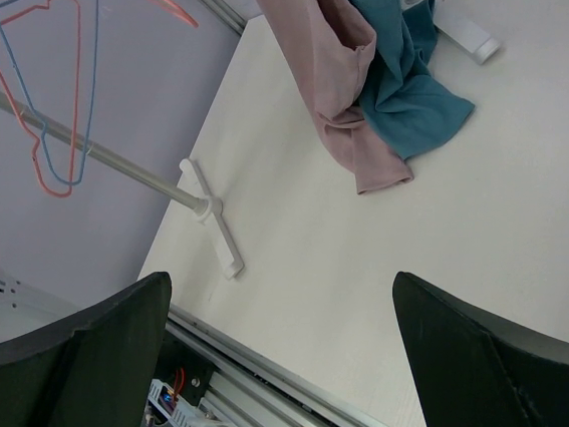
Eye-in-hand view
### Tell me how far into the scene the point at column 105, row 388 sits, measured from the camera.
9.3 cm

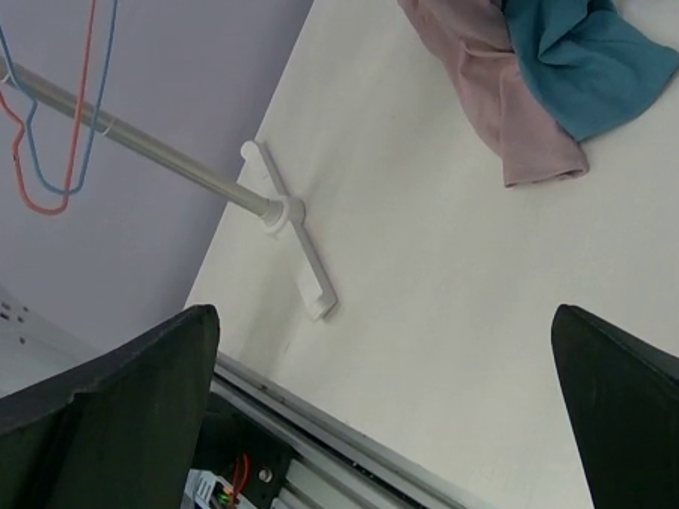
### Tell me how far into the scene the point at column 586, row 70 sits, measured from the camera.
49.2 cm

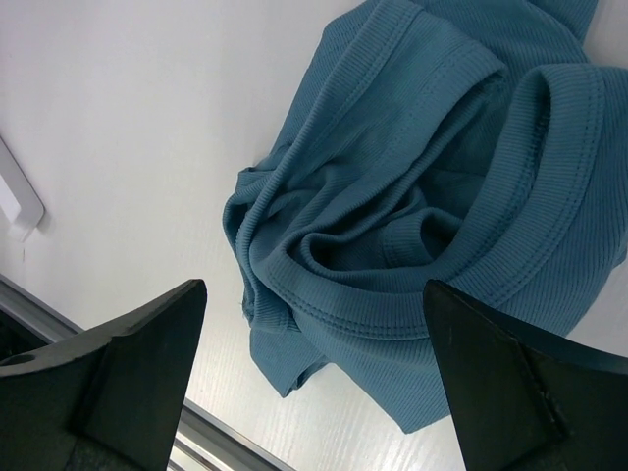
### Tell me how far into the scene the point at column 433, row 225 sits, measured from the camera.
18.2 cm

